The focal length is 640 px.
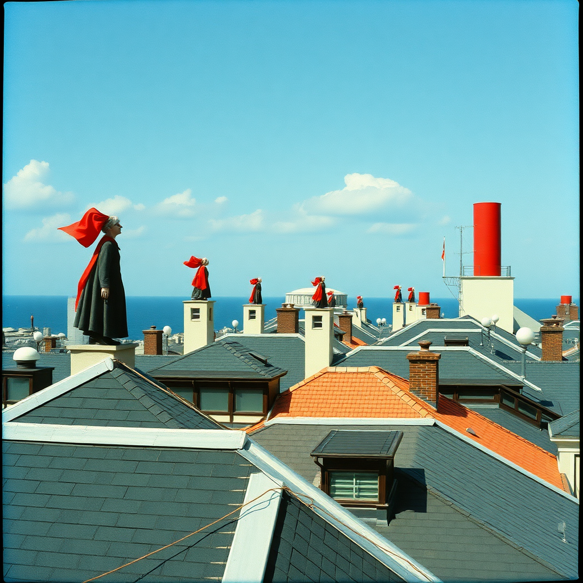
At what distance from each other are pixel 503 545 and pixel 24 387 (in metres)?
10.7

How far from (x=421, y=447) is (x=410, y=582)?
379 inches

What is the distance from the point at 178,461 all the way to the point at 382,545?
255cm

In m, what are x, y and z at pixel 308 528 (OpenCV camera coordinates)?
(0.17, 2.38, 6.47)

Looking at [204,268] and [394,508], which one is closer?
[394,508]

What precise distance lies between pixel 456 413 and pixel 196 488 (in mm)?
16416

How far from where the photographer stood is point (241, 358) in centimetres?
2256

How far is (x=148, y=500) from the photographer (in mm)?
6137

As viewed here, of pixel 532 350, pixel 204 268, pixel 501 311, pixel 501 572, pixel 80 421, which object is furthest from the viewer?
pixel 501 311

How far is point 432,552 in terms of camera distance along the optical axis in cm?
1197

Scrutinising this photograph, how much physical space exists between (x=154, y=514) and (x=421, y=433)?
39.3ft

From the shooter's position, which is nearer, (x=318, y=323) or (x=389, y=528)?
(x=389, y=528)

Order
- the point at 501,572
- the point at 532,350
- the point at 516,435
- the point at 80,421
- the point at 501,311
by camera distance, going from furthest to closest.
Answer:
the point at 501,311
the point at 532,350
the point at 516,435
the point at 501,572
the point at 80,421

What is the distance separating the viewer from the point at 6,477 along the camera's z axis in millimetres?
6547

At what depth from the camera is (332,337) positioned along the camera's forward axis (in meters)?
26.1

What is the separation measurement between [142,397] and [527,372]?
26.8 metres

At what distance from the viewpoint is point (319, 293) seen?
26.9 meters

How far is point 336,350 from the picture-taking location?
1403 inches

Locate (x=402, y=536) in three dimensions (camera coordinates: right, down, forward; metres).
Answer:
(2.14, 4.73, 12.45)

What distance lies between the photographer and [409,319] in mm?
76625

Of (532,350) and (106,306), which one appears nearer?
(106,306)

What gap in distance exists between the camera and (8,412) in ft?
23.8

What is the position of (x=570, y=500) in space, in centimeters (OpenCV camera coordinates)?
(718, 537, 1658)
